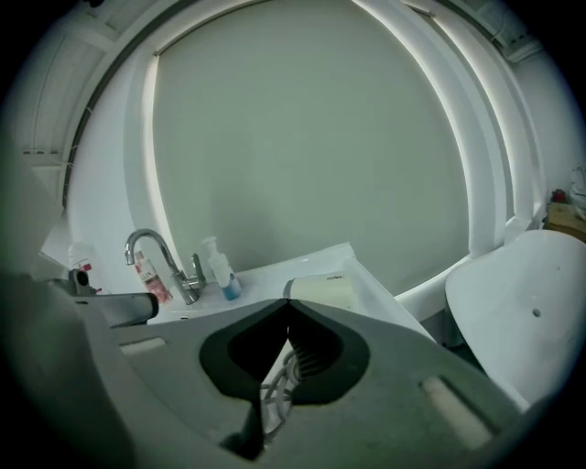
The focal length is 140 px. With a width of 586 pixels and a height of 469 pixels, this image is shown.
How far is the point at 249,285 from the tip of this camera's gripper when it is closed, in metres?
0.30

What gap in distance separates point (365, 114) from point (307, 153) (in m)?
0.28

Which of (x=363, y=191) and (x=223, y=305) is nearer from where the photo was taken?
(x=223, y=305)

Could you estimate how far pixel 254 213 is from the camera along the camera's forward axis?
49.8 centimetres

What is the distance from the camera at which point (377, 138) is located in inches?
15.64

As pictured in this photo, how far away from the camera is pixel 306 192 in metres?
0.47

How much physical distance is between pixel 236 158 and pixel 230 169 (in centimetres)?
5.1

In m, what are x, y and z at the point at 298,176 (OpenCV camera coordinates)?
(0.017, -0.199, 0.456)

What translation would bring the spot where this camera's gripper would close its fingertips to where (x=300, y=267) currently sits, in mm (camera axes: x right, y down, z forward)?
(28, 37, 254)

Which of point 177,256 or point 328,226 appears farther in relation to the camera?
point 177,256

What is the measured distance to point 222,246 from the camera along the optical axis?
53.8 centimetres

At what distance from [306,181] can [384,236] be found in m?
0.36

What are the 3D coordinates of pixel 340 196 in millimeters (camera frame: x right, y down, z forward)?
(164, -130, 458)

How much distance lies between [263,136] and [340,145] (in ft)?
0.91

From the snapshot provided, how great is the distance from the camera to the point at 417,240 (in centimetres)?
45.8

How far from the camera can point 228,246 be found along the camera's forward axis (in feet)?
1.75

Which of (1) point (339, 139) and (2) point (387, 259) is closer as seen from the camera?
(1) point (339, 139)

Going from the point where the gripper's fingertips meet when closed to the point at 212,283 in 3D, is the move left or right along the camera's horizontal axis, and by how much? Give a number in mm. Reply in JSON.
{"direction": "left", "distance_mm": 260}

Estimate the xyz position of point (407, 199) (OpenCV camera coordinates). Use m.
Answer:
(0.438, -0.133, 0.432)

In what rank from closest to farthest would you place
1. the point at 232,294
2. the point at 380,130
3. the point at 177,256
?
the point at 232,294 → the point at 380,130 → the point at 177,256

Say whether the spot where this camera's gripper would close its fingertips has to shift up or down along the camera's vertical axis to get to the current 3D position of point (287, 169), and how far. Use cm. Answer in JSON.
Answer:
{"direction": "up", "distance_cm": 27.6}

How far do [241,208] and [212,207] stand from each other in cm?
13.1

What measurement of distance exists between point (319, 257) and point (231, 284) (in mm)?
232

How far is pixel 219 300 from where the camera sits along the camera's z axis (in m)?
0.34

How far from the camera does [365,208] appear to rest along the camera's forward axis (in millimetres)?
457

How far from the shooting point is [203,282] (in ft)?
1.17

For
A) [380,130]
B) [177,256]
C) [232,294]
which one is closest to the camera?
[232,294]
